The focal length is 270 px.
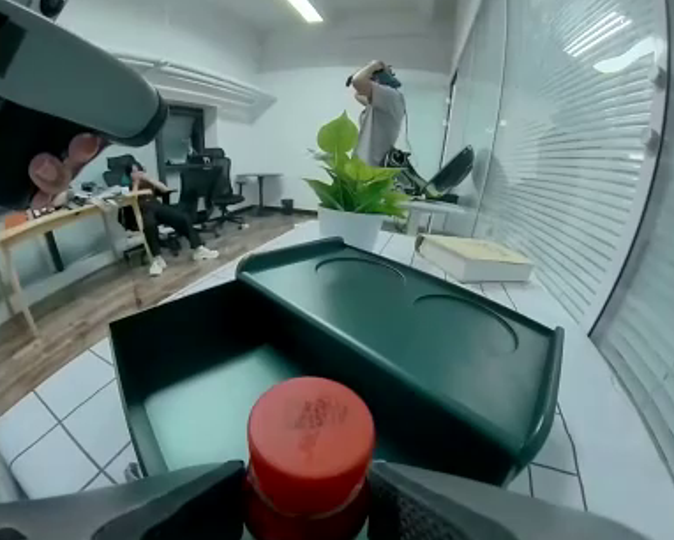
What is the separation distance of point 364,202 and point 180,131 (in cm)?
454.4

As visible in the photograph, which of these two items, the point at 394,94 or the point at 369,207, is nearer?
the point at 369,207

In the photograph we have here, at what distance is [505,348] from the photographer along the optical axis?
0.166 metres

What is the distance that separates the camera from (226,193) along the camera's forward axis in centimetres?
390.8

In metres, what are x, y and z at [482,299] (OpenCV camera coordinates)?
(0.127, 0.021, 0.221)

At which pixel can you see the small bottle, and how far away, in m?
(313, 433), 0.052 m

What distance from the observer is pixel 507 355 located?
158mm

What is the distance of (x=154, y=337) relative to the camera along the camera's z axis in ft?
0.585

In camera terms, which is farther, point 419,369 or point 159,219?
point 159,219

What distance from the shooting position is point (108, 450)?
0.363 feet

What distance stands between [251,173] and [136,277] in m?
3.041

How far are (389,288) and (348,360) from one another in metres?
0.092

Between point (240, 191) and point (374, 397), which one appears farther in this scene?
point (240, 191)

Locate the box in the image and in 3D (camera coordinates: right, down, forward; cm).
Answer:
[187,385], at (-11.6, 8.6, 17.3)

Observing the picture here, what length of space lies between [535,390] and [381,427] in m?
0.096

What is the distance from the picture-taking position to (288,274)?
0.235 metres

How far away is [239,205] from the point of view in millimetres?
4845

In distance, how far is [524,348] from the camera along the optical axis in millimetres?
167

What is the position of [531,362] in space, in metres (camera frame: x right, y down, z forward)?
(0.133, 0.055, 0.153)
